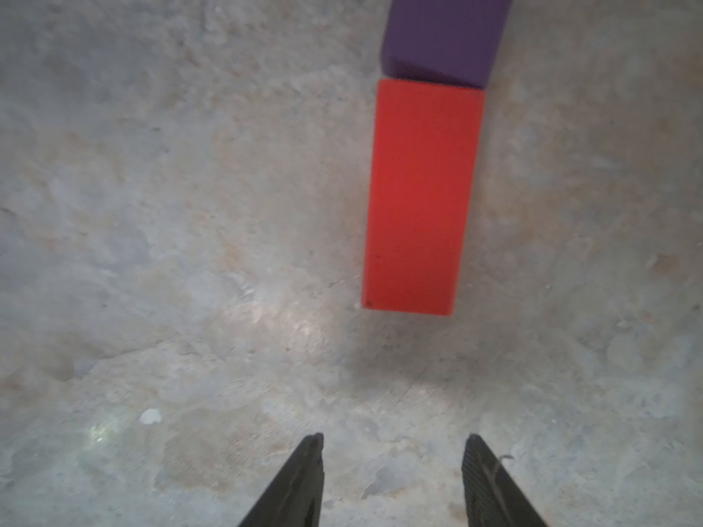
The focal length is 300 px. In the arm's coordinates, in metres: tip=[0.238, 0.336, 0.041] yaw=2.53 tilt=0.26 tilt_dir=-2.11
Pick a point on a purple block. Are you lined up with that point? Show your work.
Purple block: pixel (443, 35)
Where the gripper would land: (395, 397)
Offset right in the image: about 0.012 m
Offset up in the image: about 0.111 m
Image right, in the arm's axes = (cos(yaw), sin(yaw)) = (cos(2.53), sin(2.53)) = (-0.819, 0.574)
Image up, in the arm's axes = (-sin(yaw), cos(yaw)) = (-0.574, -0.819)
Move = offset right * image right + offset up * image up = 0.012 * (-0.819, 0.574) + 0.111 * (-0.574, -0.819) = (-0.074, -0.084) m
Goal = tip + move = (0.238, 0.336) + (-0.074, -0.084) = (0.164, 0.252) m
Length of the move = sqrt((-0.074)^2 + (-0.084)^2) = 0.112 m
Lined up (within 0.02 m)? 0.112 >= 0.02, so no
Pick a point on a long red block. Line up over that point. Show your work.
Long red block: pixel (428, 121)
Where the gripper would land: (395, 397)
Offset right in the image: about 0.008 m
Offset up in the image: about 0.091 m
Image right, in the arm's axes = (cos(yaw), sin(yaw)) = (cos(2.53), sin(2.53)) = (-0.819, 0.574)
Image up, in the arm's axes = (-sin(yaw), cos(yaw)) = (-0.574, -0.819)
Move = offset right * image right + offset up * image up = 0.008 * (-0.819, 0.574) + 0.091 * (-0.574, -0.819) = (-0.059, -0.070) m
Goal = tip + move = (0.238, 0.336) + (-0.059, -0.070) = (0.179, 0.266) m
Length of the move = sqrt((-0.059)^2 + (-0.070)^2) = 0.092 m
Already lined up (within 0.02 m)? 0.092 >= 0.02, so no
